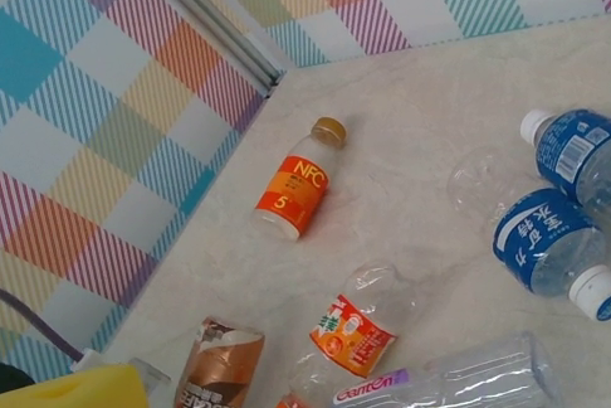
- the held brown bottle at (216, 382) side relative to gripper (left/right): Left
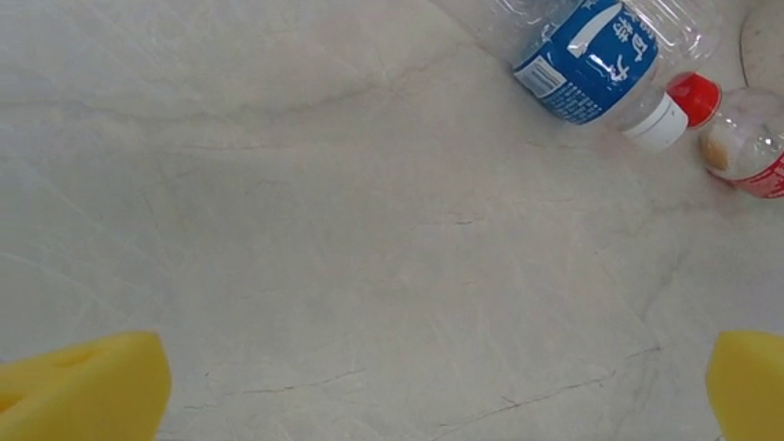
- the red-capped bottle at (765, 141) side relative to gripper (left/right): Right
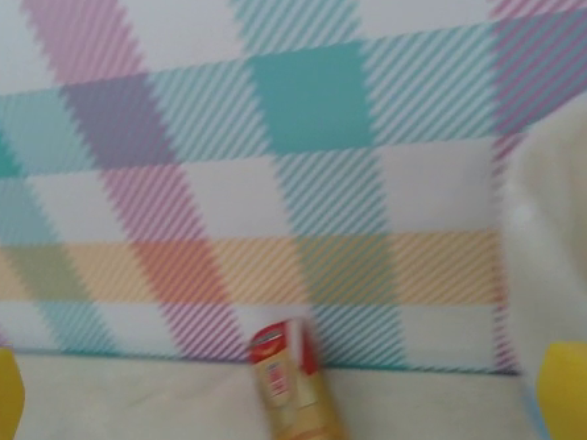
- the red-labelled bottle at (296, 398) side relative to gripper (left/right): Right
